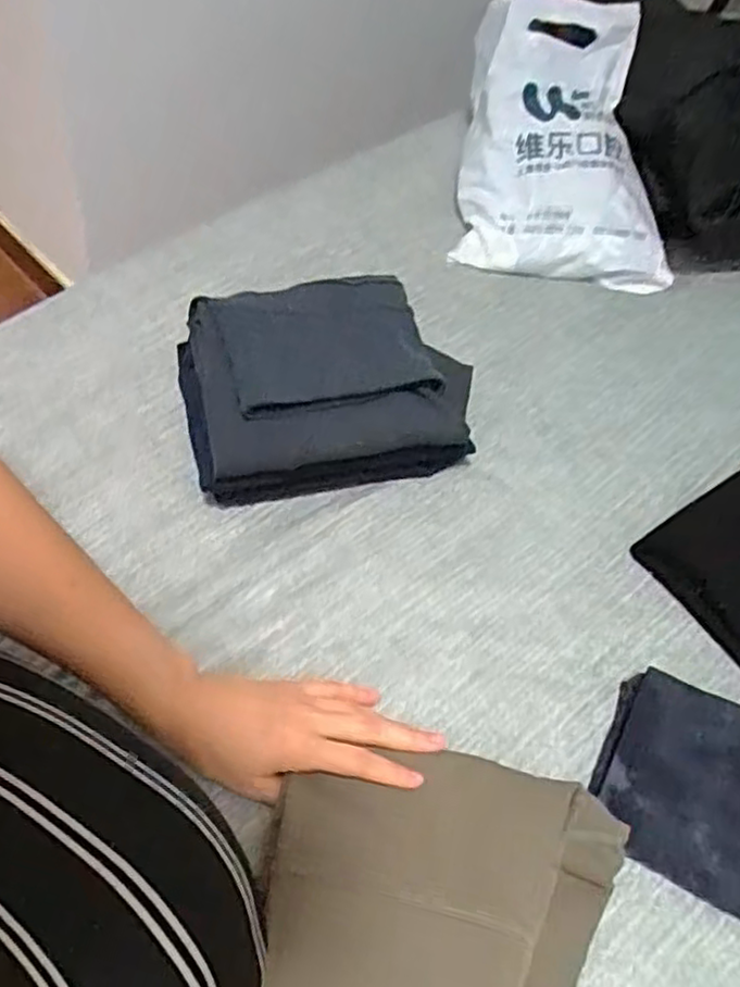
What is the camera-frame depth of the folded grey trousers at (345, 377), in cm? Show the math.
Opposite edges: (185, 413), (471, 368)
Physical size across the line of sight ≈ 23.7 cm
Apparent size = √((471 - 185)² + (413 - 368)²) = 290 px
Focal length ≈ 730 px
Depth = focal length · physical size / apparent size = 730 · 23.7 / 290 = 59.7 cm
